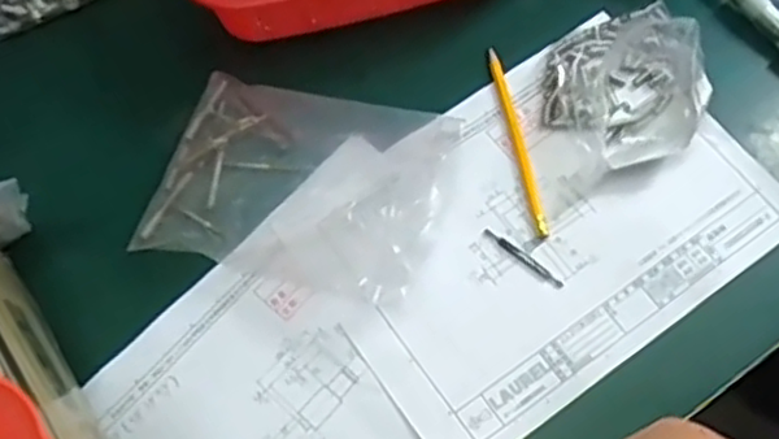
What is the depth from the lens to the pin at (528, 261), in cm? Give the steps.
Edges: (484, 229), (562, 286)
Physical span across the view ≈ 6.4 cm
Span in pixels = √((562 - 484)² + (286 - 229)²) = 97 px
Focal length ≈ 830 px
Distance from the camera = focal length · physical span / span in pixels = 830 · 6.4 / 97 = 54.8 cm
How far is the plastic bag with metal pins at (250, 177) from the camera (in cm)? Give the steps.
Edges: (170, 160), (429, 211)
Physical span across the view ≈ 18.1 cm
Span in pixels = √((429 - 170)² + (211 - 160)²) = 264 px
Distance from the camera = focal length · physical span / span in pixels = 830 · 18.1 / 264 = 56.9 cm
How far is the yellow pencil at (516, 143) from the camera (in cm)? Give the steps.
Edges: (492, 47), (545, 238)
Physical span across the view ≈ 14.0 cm
Span in pixels = √((545 - 492)² + (238 - 47)²) = 198 px
Distance from the camera = focal length · physical span / span in pixels = 830 · 14.0 / 198 = 58.7 cm
